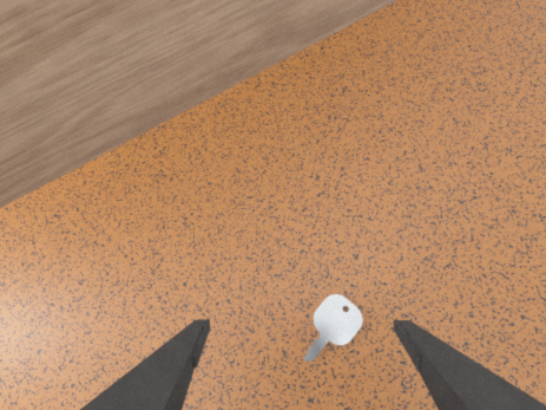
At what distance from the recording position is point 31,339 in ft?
0.682

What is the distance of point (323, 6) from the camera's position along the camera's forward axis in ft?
1.399

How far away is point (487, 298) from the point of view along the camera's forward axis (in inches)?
7.17

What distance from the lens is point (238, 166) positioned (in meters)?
0.245

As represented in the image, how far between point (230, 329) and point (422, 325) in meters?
0.120

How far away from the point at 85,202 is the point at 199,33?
242 millimetres

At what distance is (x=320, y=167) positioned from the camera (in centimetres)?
23.5

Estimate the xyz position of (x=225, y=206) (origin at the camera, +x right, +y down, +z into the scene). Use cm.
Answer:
(-3.6, 0.2, 23.2)

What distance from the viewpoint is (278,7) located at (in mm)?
395

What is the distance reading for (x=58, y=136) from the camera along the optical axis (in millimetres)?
381

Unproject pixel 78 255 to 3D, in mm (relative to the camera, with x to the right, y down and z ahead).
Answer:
(-149, 39, 230)

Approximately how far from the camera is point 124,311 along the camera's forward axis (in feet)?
0.682

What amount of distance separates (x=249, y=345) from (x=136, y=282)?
0.094 m
